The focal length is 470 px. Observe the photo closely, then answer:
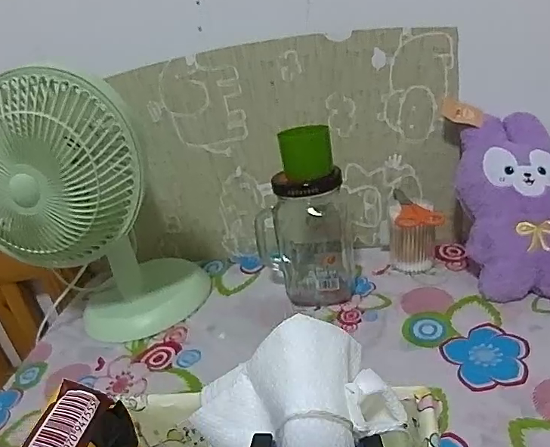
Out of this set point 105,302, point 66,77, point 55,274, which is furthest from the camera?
point 55,274

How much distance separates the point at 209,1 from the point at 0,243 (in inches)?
14.59

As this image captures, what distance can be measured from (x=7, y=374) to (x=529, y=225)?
971 millimetres

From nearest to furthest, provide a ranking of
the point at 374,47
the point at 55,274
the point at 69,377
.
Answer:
the point at 69,377, the point at 374,47, the point at 55,274

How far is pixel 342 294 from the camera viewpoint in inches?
19.63

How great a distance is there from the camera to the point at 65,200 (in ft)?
1.33

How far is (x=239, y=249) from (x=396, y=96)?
29.9 cm

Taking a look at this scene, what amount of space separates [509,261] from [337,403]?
40.7 cm

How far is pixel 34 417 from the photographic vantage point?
0.41 metres

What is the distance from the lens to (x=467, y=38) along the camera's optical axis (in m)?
0.50

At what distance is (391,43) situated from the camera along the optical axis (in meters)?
0.52

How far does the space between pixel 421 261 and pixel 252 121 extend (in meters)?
0.27

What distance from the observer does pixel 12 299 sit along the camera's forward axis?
0.73 meters

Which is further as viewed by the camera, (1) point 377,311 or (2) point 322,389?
(1) point 377,311

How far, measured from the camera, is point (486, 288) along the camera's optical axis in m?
0.46

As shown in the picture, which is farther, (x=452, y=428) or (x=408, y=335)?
(x=408, y=335)

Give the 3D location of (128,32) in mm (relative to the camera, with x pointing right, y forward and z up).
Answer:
(-194, 563, 260)

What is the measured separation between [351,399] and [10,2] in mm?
722

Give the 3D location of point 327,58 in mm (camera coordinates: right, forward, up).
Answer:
(59, 543, 204)

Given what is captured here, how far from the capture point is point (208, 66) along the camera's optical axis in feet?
1.87

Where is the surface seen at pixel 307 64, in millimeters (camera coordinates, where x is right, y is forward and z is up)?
(35, 551, 197)

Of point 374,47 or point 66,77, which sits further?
point 374,47

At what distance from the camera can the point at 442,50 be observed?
1.683 feet
